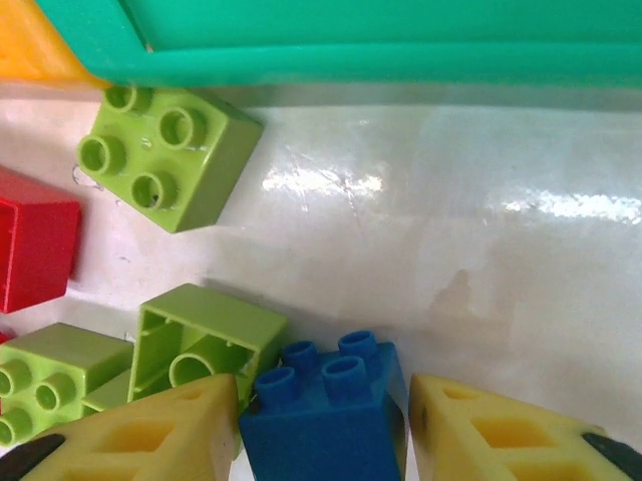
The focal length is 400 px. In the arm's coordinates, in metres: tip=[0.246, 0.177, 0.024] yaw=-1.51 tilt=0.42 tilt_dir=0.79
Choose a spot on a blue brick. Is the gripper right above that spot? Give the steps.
Blue brick: pixel (326, 436)
Where the gripper would land: (323, 393)
Offset right in the picture ≈ 0.005 m
Offset up in the picture ≈ 0.000 m
Picture right, in the arm's axes = (cos(yaw), sin(yaw)) = (cos(-1.51), sin(-1.51)) = (0.061, -0.998)
Picture up, in the arm's axes = (-sin(yaw), cos(yaw)) = (0.998, 0.061)
Move = offset right * picture right + offset up * picture up = 0.005 * (0.061, -0.998) + 0.000 * (0.998, 0.061) = (0.000, -0.005) m
Target = tip + move = (0.246, 0.177) + (0.000, -0.005) = (0.246, 0.172) m
Length of the move = sqrt(0.000^2 + (-0.005)^2) = 0.005 m
Lined up (within 0.02 m)? 0.005 < 0.02, so yes
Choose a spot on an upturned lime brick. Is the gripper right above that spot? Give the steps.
Upturned lime brick: pixel (206, 336)
Where the gripper would land: (323, 393)
Offset right in the picture ≈ -0.032 m
Offset up in the picture ≈ 0.011 m
Picture right, in the arm's axes = (cos(yaw), sin(yaw)) = (cos(-1.51), sin(-1.51)) = (0.061, -0.998)
Picture up, in the arm's axes = (-sin(yaw), cos(yaw)) = (0.998, 0.061)
Move = offset right * picture right + offset up * picture up = -0.032 * (0.061, -0.998) + 0.011 * (0.998, 0.061) = (0.009, 0.033) m
Target = tip + move = (0.246, 0.177) + (0.009, 0.033) = (0.255, 0.210) m
Length of the move = sqrt(0.009^2 + 0.033^2) = 0.034 m
Lined up (within 0.02 m)? 0.034 >= 0.02, so no
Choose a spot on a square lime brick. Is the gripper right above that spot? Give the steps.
Square lime brick: pixel (171, 155)
Where the gripper would land: (323, 393)
Offset right in the picture ≈ -0.035 m
Offset up in the picture ≈ 0.056 m
Picture right, in the arm's axes = (cos(yaw), sin(yaw)) = (cos(-1.51), sin(-1.51)) = (0.061, -0.998)
Picture up, in the arm's axes = (-sin(yaw), cos(yaw)) = (0.998, 0.061)
Move = offset right * picture right + offset up * picture up = -0.035 * (0.061, -0.998) + 0.056 * (0.998, 0.061) = (0.054, 0.038) m
Target = tip + move = (0.246, 0.177) + (0.054, 0.038) = (0.300, 0.215) m
Length of the move = sqrt(0.054^2 + 0.038^2) = 0.066 m
Lined up (within 0.02 m)? 0.066 >= 0.02, so no
